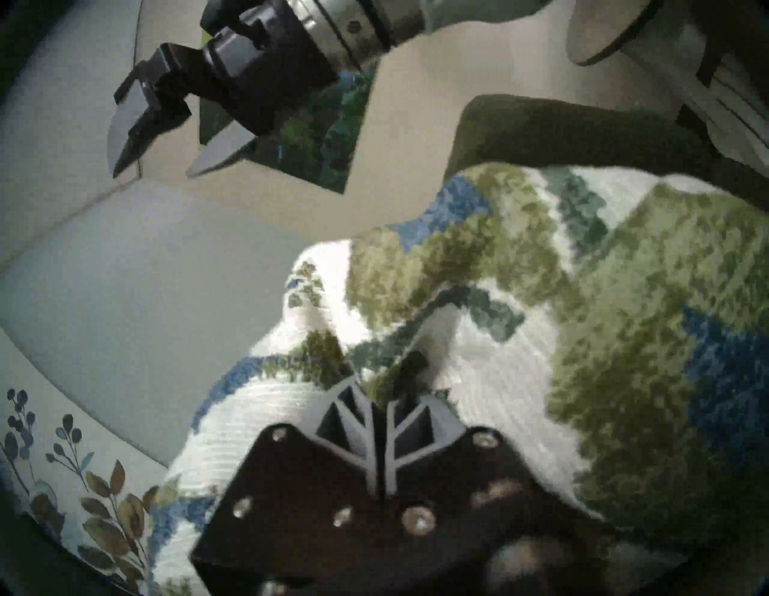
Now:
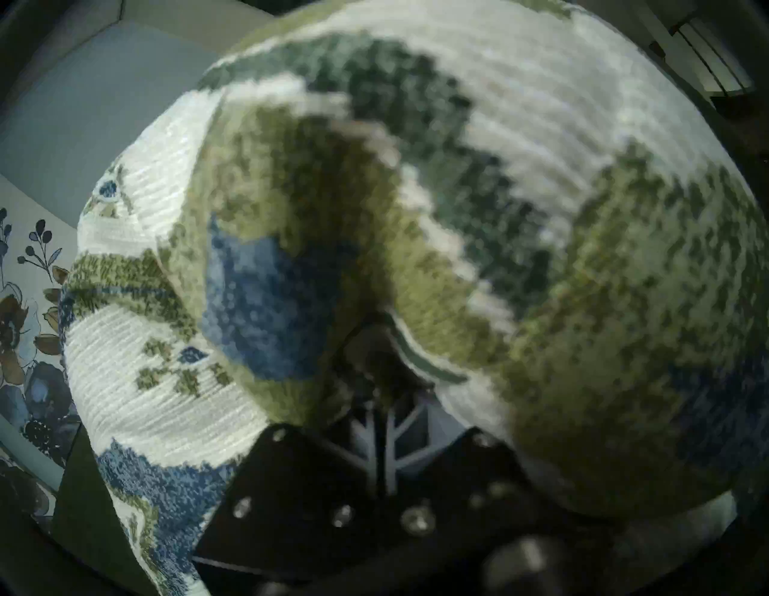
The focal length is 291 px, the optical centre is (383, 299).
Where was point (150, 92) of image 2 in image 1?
[184, 264]
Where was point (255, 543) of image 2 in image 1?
on the gripper
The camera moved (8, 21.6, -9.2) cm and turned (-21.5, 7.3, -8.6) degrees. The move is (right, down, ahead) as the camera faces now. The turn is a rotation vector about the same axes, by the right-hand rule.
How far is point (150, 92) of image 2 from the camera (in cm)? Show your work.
Match in image 1: (184, 264)
Lens distortion: too large to triangulate
Estimated depth ≈ 101.3 cm
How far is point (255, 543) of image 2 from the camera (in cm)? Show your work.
Match in image 1: it moves with the camera, so can't triangulate
Estimated depth ≈ 4.8 cm
